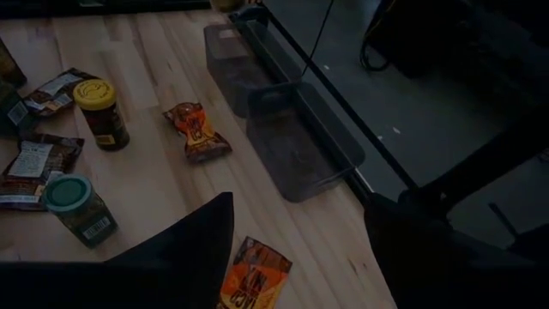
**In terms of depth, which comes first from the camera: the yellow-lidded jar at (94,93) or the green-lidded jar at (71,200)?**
green-lidded jar

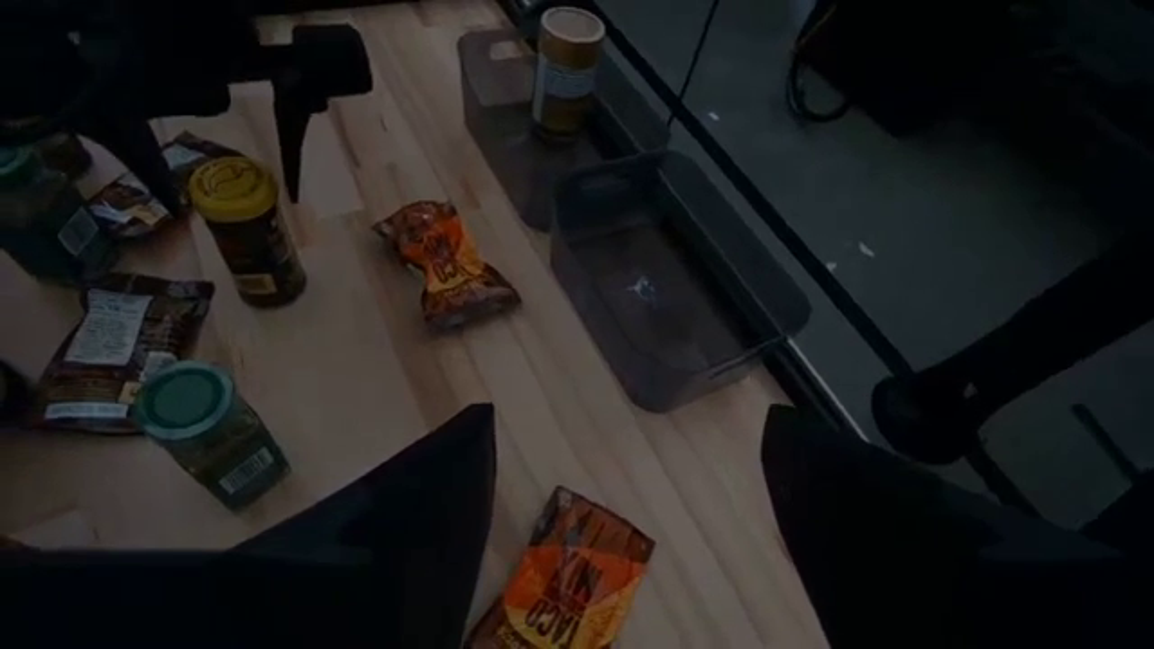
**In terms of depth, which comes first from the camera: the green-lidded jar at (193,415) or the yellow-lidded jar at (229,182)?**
green-lidded jar

